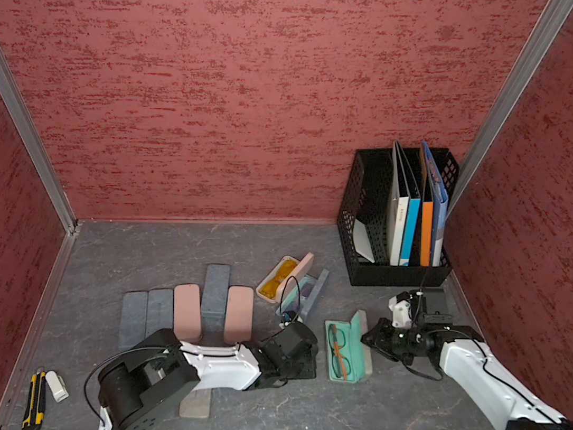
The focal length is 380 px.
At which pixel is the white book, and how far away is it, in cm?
(397, 212), 90.1 cm
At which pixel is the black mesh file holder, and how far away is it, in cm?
(363, 223), 121.8 cm
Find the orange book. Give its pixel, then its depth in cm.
(426, 211), 88.7 cm
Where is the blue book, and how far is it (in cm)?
(439, 208), 86.7 cm
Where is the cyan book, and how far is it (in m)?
(410, 241), 0.968 m
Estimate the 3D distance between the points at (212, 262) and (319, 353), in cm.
40.0
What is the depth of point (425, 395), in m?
0.890
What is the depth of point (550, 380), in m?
0.822
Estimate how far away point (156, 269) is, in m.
1.115
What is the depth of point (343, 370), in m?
0.908
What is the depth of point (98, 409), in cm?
86.0
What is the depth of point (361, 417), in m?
0.858
